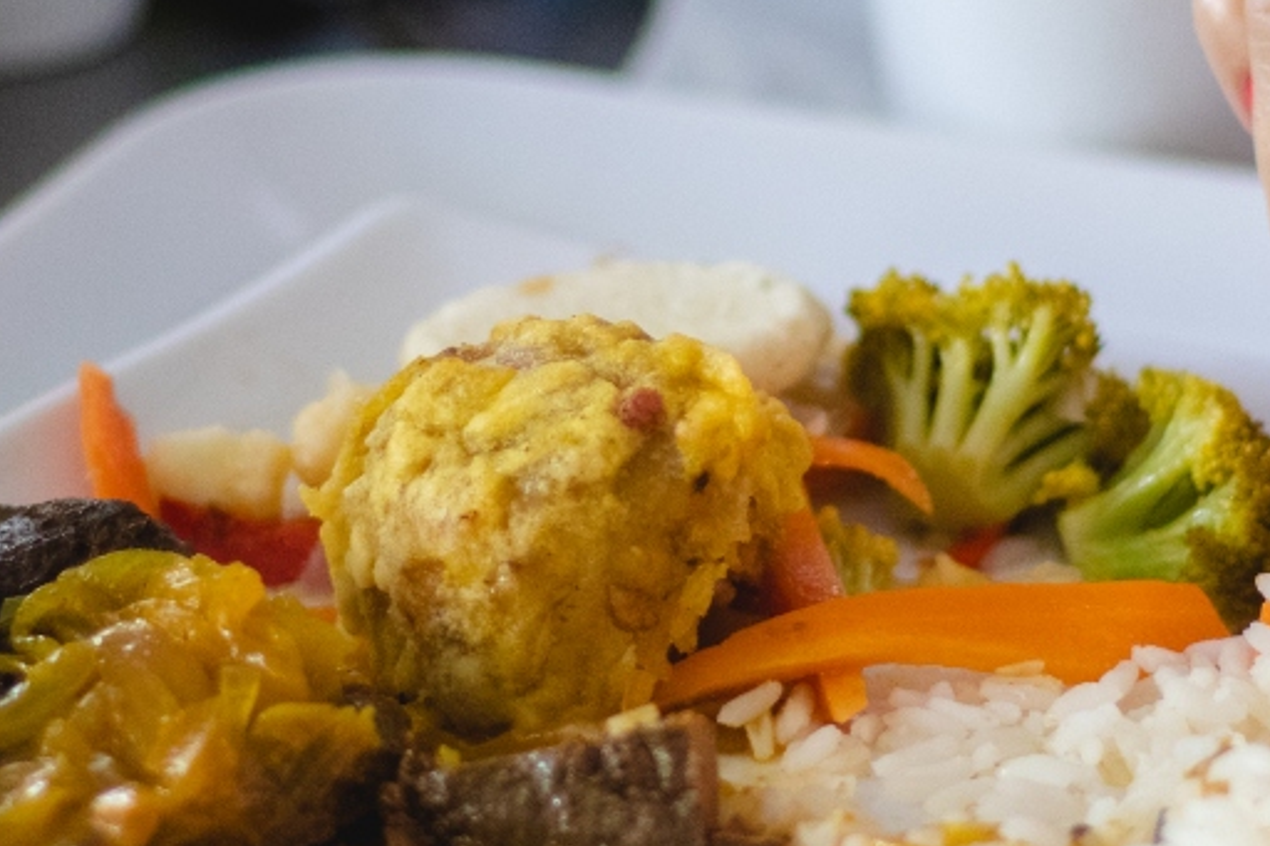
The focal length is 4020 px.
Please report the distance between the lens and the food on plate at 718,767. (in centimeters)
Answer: About 41.3 cm.
